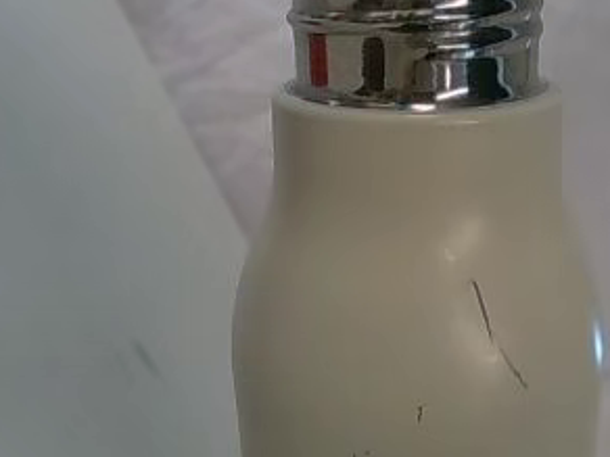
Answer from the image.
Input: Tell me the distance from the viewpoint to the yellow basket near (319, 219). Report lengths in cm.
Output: not in this picture
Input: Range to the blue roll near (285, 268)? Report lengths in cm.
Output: no blue roll visible
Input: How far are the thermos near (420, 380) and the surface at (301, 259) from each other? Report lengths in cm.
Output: ~2.5 centimetres
